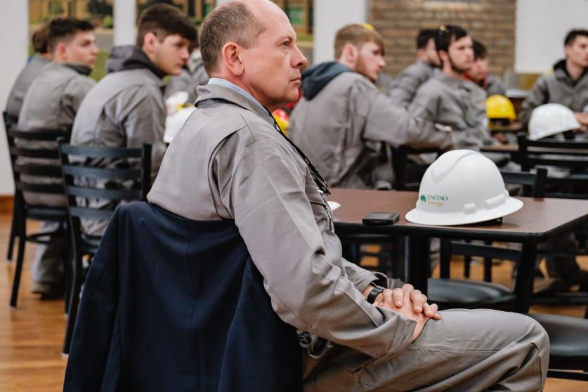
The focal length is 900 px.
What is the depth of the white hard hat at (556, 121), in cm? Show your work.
Edge pixels: (528, 136), (579, 124)
Real span ≈ 32.1 cm
Apparent span = √((579 − 528)² + (136 − 124)²) = 52 px
Distance = focal length × real span / apparent span = 900 × 32.1 / 52 = 555.6 cm
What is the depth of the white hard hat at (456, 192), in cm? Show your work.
Edge pixels: (415, 203), (523, 203)
Real span ≈ 28.9 cm
Apparent span = 523 − 415 = 108 px
Distance = focal length × real span / apparent span = 900 × 28.9 / 108 = 240.8 cm
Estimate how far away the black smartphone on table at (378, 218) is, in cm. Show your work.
Edge pixels: (362, 219), (399, 218)
Real span ≈ 10.0 cm
Apparent span = √((399 − 362)² + (219 − 218)²) = 37 px
Distance = focal length × real span / apparent span = 900 × 10.0 / 37 = 243.2 cm
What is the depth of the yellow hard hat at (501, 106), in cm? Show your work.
Edge pixels: (486, 108), (514, 108)
Real span ≈ 24.1 cm
Apparent span = 514 − 486 = 28 px
Distance = focal length × real span / apparent span = 900 × 24.1 / 28 = 774.6 cm
